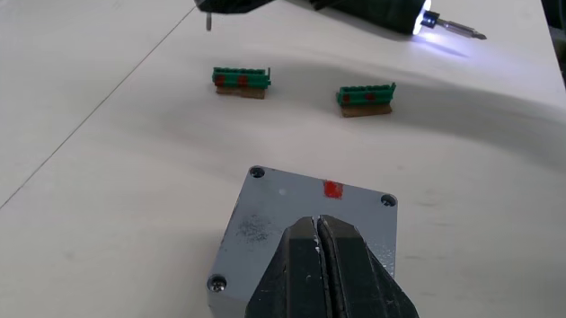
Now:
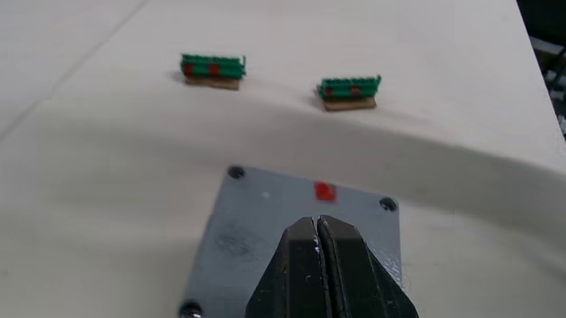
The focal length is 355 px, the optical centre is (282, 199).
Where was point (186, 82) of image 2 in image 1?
[217, 92]
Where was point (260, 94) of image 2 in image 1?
[283, 102]
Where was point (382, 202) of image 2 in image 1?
[383, 199]
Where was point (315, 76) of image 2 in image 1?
[335, 85]
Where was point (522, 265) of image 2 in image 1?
[519, 260]
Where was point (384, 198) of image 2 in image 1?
[384, 195]
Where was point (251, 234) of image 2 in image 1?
[268, 223]
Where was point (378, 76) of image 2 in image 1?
[393, 84]
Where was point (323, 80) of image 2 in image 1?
[341, 88]
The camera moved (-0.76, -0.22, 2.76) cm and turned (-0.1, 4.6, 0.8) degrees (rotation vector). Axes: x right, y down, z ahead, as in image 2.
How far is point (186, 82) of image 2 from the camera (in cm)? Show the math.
Match in image 1: (217, 92)
Lens distortion: small
Corrected for the turn = (217, 92) rotated by (0.1, -4.6, -0.8) degrees = (185, 90)
Disparity in y = 90 − 82 = 8 px, too small to triangulate
Depth by eye ≈ 25.9 cm
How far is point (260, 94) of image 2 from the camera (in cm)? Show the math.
Match in image 1: (283, 102)
Lens distortion: small
Corrected for the turn = (283, 102) rotated by (0.1, -4.6, -0.8) degrees = (253, 101)
Disparity in x = 253 − 260 = -7 px, too small to triangulate
Depth by eye ≈ 26.3 cm
